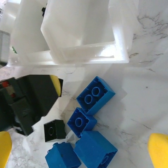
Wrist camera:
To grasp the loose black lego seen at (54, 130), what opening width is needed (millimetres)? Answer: 36
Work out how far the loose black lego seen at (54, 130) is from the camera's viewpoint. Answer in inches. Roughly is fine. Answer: 9
